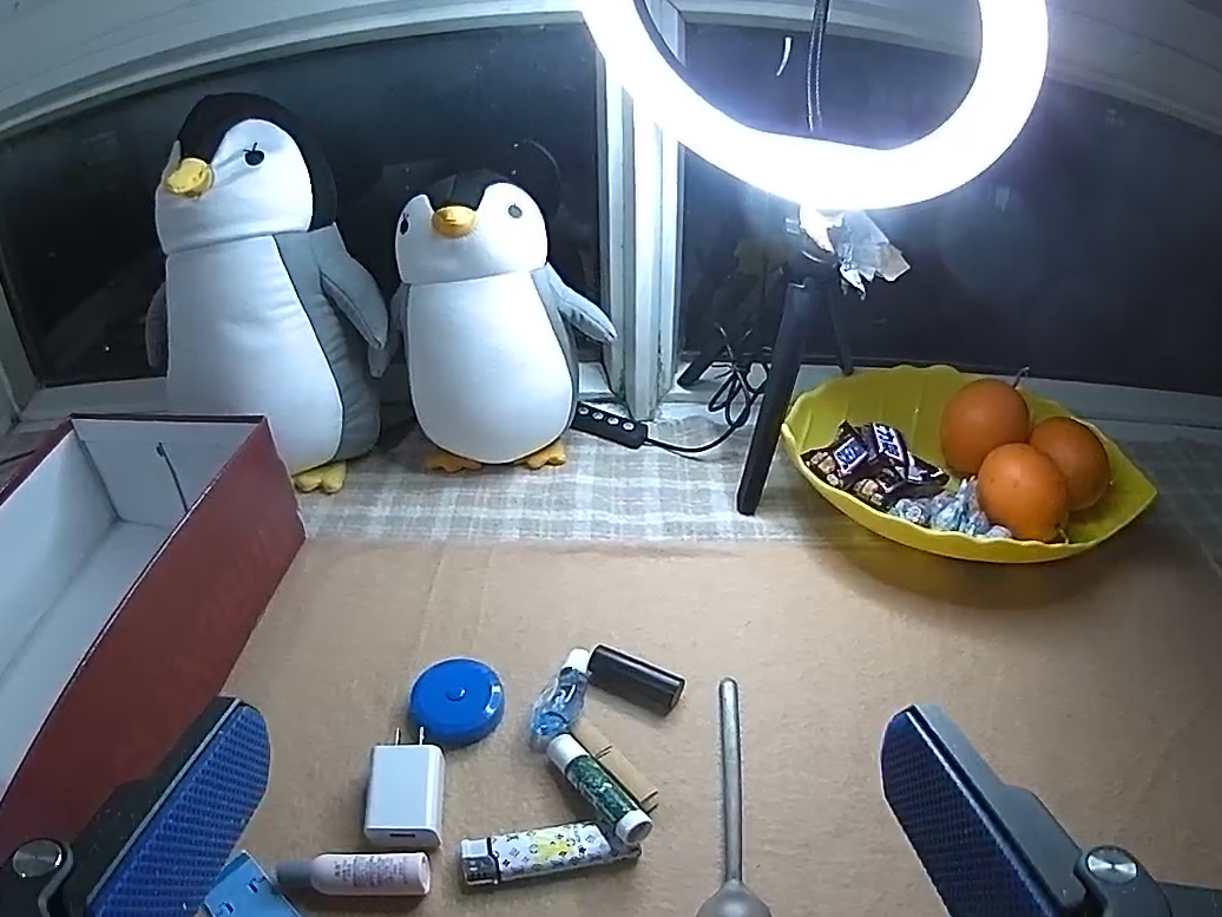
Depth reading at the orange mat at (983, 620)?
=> Approx. 40.9 centimetres
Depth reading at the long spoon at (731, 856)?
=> Approx. 30.6 centimetres
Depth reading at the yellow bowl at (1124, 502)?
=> Approx. 43.8 centimetres
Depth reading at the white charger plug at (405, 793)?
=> Approx. 31.8 centimetres
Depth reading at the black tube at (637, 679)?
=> Approx. 37.9 centimetres
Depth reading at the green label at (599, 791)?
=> Approx. 31.7 centimetres
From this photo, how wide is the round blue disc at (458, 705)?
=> Approx. 5.2 centimetres
